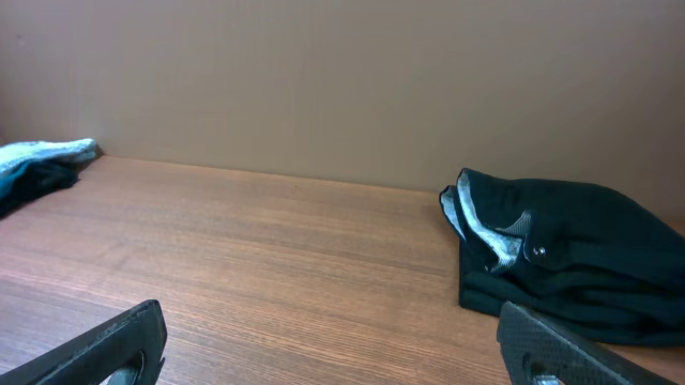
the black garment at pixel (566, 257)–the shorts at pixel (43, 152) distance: 0.853 metres
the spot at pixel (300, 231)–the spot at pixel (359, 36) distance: 0.311 metres
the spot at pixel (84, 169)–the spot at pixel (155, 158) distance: 0.136 metres
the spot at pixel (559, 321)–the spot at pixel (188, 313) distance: 0.368 metres
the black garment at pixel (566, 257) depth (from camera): 0.366 metres
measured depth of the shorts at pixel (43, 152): 0.642 metres
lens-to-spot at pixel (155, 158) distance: 0.754 metres
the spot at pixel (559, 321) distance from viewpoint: 0.336 metres
